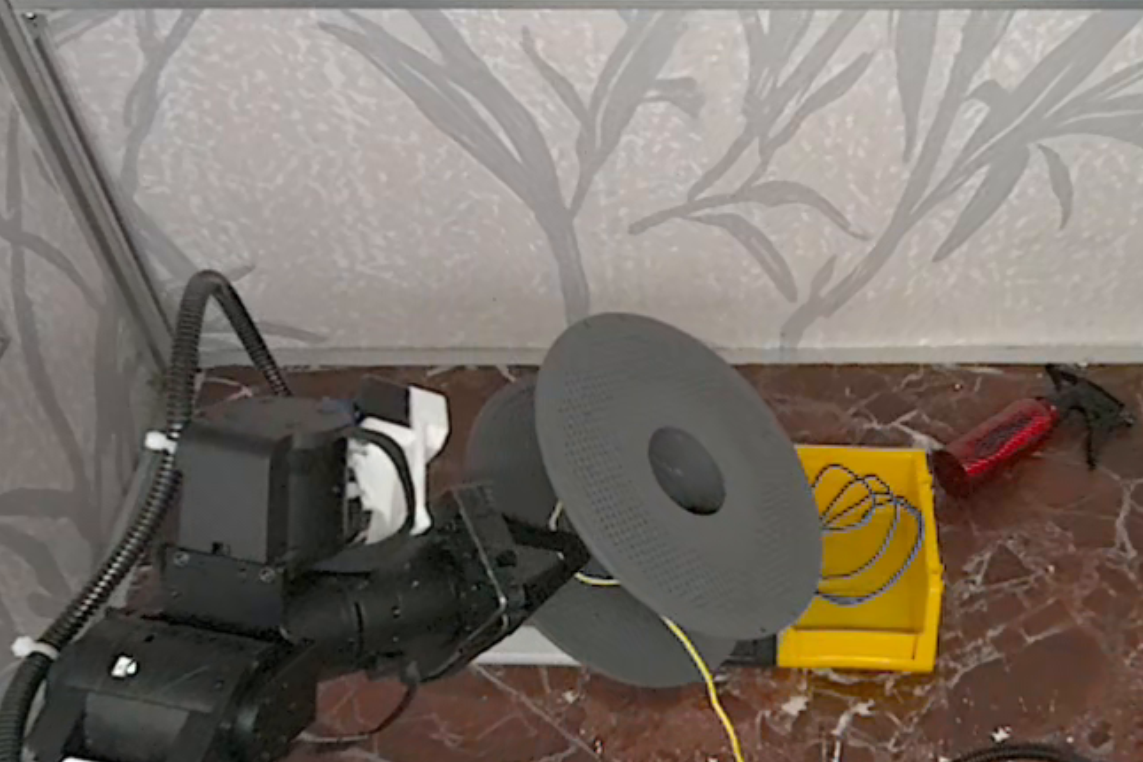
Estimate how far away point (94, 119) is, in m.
1.064
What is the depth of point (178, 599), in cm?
52.9
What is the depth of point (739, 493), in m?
0.729
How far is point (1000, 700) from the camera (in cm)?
101.0
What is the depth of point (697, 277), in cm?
121.1
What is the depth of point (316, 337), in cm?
126.6
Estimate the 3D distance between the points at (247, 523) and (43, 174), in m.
0.714
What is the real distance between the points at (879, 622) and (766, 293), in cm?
36.0
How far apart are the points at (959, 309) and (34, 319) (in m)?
0.805
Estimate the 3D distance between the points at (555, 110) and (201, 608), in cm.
65.5
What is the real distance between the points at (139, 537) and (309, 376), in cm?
73.9
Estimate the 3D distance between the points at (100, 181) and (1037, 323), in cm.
84.5
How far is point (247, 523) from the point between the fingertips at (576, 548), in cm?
22.1
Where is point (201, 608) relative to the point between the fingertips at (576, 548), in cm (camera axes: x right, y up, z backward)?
-13.0, -1.4, 17.9
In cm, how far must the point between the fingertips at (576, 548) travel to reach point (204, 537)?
22.6
